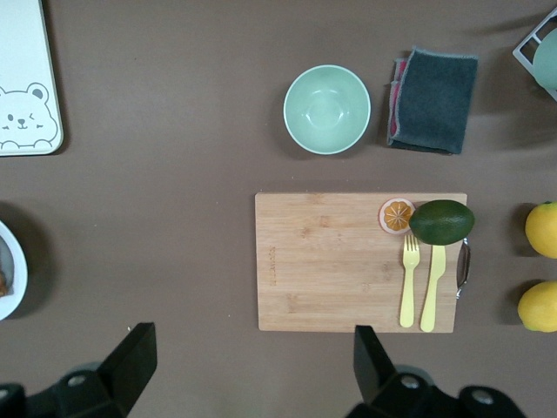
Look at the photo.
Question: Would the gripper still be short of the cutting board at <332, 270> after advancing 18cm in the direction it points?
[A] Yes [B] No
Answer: A

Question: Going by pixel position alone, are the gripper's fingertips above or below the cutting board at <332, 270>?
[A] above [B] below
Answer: B

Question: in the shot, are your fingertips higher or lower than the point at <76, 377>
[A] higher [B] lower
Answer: A

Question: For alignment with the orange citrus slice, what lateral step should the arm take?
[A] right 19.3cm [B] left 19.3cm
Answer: A

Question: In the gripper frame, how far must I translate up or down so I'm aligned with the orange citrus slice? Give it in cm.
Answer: Up 1.4cm

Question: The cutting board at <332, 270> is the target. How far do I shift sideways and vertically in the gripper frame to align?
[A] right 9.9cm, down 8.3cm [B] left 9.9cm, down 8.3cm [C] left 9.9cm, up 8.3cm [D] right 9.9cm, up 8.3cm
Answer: A

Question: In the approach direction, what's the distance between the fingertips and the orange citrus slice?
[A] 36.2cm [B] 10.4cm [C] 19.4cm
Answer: A

